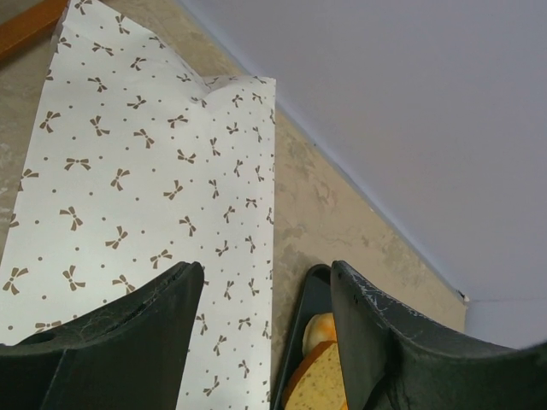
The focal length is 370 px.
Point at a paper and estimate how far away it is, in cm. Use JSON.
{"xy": [147, 192], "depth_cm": 29.6}
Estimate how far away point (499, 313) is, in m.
0.86
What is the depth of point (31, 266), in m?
0.25
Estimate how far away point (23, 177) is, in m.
0.26
